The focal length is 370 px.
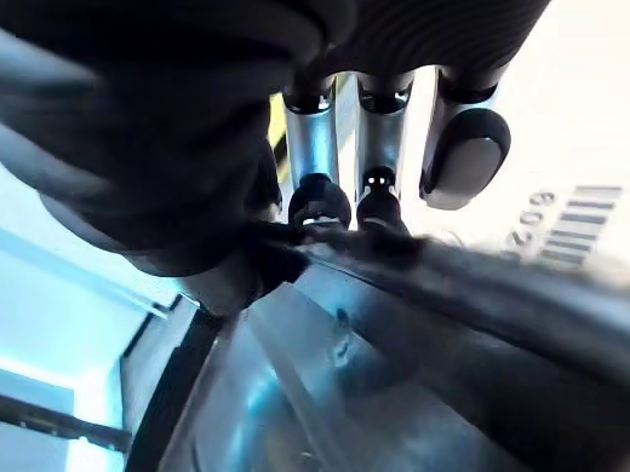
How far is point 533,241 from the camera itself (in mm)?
158

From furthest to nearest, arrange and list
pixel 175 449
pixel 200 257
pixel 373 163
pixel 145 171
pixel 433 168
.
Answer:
pixel 175 449
pixel 373 163
pixel 433 168
pixel 200 257
pixel 145 171

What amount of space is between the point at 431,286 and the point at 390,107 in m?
0.058

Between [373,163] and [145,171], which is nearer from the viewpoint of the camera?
[145,171]

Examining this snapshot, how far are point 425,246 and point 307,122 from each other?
0.190 feet

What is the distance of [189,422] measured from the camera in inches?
6.57

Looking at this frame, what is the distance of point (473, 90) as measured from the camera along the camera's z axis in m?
0.091

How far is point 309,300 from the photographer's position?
0.328 ft

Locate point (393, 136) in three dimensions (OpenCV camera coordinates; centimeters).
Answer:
(2.5, -3.2, 12.2)

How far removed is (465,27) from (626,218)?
108mm

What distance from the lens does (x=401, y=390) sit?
0.081 meters

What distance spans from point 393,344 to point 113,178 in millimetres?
66

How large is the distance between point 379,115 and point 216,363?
0.389 ft

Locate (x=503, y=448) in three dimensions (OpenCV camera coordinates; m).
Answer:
(0.032, 0.036, 0.060)

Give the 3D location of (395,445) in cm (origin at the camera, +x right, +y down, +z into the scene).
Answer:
(1.8, 4.8, 8.0)

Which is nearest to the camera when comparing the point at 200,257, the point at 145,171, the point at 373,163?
the point at 145,171

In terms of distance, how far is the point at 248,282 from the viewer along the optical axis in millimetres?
96

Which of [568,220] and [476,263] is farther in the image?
[568,220]

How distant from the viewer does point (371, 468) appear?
0.272 ft

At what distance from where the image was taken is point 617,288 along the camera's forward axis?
120 millimetres

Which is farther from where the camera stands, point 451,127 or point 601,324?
point 451,127

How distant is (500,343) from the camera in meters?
0.070

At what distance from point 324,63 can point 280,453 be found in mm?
109
